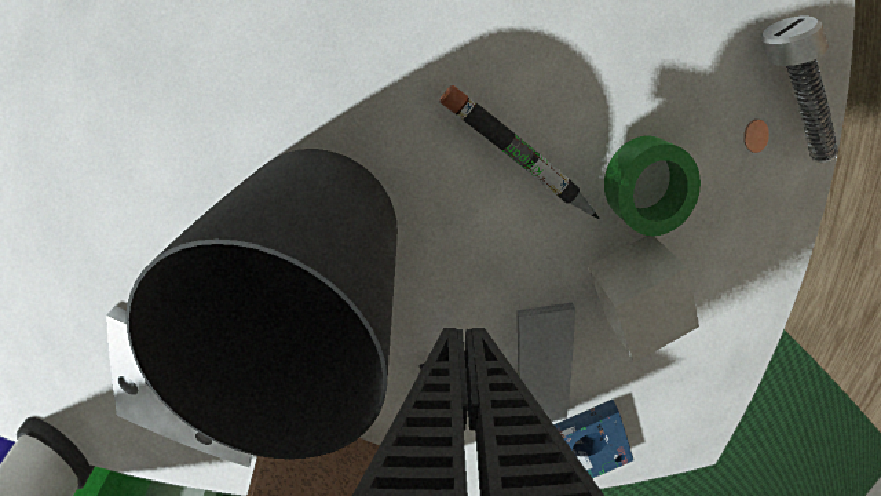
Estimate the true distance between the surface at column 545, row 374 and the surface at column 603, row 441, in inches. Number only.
3.5
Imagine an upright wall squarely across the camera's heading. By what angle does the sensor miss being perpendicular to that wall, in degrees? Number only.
25
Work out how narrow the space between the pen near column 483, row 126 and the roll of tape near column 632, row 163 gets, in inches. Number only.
0.3
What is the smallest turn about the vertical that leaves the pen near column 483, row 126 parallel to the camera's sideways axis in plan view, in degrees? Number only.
38
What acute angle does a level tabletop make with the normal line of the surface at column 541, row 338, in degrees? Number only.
90
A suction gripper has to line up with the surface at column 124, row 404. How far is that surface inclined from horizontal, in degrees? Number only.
0
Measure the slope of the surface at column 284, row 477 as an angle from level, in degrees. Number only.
90
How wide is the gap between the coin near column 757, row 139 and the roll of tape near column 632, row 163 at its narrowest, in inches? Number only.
1.8
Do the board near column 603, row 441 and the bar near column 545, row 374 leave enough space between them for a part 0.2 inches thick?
Yes.
